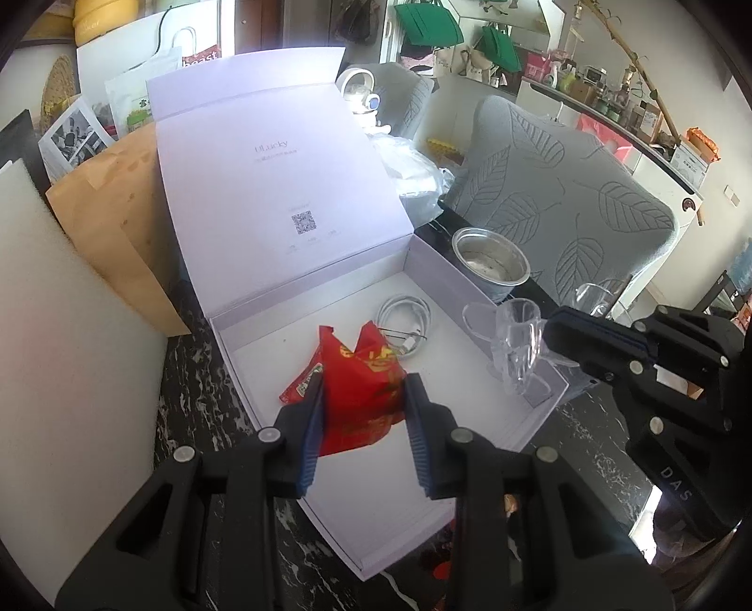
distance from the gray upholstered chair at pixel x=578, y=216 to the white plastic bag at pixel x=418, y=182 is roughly 324 mm
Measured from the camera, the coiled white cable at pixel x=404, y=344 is 268 mm away.
